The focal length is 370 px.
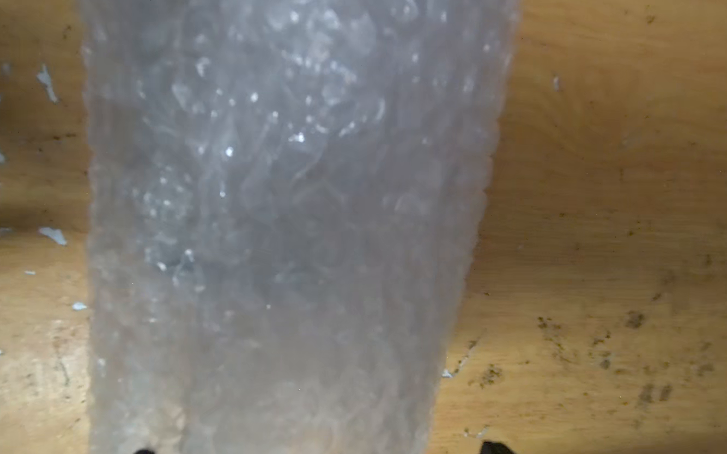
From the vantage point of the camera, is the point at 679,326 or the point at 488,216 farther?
the point at 679,326

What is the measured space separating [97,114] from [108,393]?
10.2 centimetres

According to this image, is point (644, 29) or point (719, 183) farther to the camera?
point (719, 183)

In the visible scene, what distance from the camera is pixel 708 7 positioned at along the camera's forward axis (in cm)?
22.5

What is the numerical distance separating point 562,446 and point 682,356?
0.287 ft

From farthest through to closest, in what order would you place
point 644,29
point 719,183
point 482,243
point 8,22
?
point 719,183
point 644,29
point 482,243
point 8,22

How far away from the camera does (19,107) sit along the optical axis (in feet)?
0.39

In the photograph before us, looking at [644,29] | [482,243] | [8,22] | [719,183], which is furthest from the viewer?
[719,183]

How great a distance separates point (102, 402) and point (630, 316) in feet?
0.87

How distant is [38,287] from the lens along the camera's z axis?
0.400 feet

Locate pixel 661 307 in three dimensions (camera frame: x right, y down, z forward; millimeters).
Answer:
(162, 43, 226)

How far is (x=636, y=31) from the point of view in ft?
0.69

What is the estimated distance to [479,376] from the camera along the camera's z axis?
0.619 ft

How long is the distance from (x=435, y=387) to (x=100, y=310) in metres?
0.15

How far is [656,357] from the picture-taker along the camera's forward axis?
226mm

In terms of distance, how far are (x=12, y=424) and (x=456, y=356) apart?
0.19m

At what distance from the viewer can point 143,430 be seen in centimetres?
13.2

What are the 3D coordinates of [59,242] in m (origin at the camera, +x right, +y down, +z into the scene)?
(-0.116, 0.005, 0.124)

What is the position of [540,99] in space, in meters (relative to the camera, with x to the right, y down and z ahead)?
(0.082, -0.055, 0.194)

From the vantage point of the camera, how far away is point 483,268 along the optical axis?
0.614 feet

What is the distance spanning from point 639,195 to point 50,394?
0.953 ft

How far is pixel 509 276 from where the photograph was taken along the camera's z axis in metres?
0.19

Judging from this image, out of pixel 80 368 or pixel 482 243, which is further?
pixel 482 243
